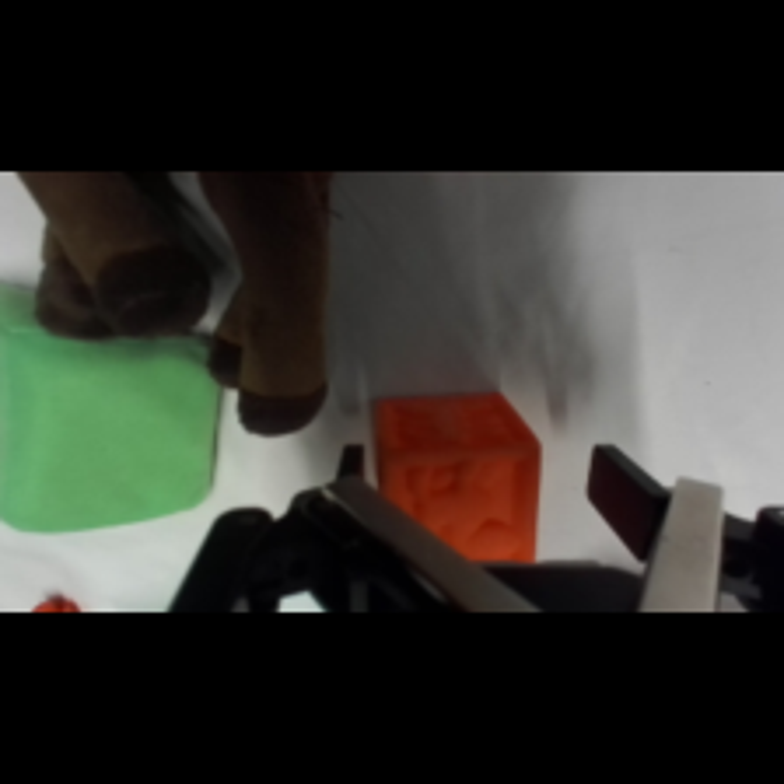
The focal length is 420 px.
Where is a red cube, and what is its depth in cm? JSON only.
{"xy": [460, 474], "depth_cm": 13.9}
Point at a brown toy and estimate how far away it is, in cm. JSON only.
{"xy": [264, 281], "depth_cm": 11.5}
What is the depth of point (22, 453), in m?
0.14
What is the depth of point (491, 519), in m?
0.14
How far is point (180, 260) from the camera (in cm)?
11.3
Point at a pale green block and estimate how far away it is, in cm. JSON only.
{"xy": [106, 428], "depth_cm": 14.6}
